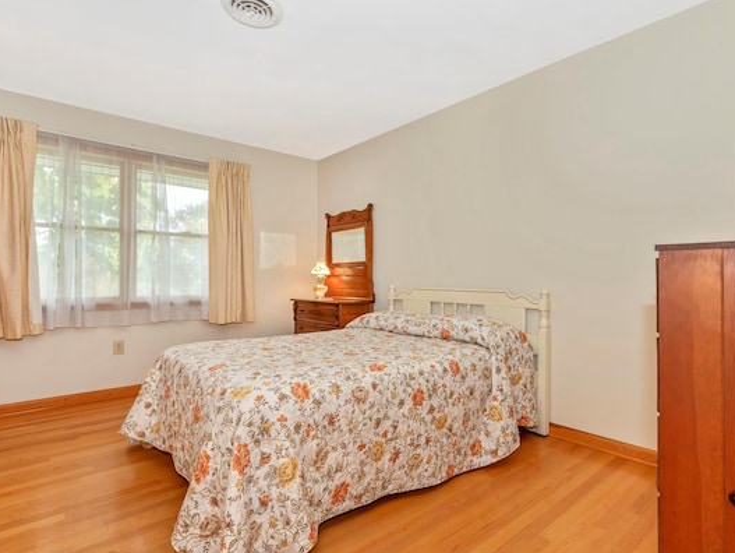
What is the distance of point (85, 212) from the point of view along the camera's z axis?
3288 mm

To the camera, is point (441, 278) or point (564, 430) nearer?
point (564, 430)

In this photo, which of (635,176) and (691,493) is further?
(635,176)

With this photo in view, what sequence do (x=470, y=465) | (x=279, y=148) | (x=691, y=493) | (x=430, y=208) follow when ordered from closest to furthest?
(x=691, y=493), (x=470, y=465), (x=430, y=208), (x=279, y=148)

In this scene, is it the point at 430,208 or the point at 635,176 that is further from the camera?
the point at 430,208

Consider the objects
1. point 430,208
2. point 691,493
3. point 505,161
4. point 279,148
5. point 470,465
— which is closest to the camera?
point 691,493

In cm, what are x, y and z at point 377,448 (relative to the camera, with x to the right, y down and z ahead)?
(5, 73, 177)

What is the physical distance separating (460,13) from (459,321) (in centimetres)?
166

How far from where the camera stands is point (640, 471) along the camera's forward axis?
6.68 feet

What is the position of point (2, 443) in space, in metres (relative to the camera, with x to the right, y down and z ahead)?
(-2.14, 0.98, 2.57)

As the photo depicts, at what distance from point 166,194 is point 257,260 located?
3.27 ft

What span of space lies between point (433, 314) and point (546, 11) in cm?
190

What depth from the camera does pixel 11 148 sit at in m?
3.01

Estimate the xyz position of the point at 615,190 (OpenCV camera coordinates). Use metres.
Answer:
(1.38, -0.48, 2.21)

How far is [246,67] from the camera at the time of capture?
2.59 metres

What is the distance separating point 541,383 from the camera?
2497 millimetres

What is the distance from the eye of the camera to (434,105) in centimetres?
311

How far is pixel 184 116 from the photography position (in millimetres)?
3418

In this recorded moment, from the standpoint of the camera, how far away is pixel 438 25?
83.5 inches

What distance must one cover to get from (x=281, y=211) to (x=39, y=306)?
2102 millimetres

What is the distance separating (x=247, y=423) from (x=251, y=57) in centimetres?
210

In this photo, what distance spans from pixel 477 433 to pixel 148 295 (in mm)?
2868

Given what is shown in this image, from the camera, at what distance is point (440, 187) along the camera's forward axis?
10.5 feet
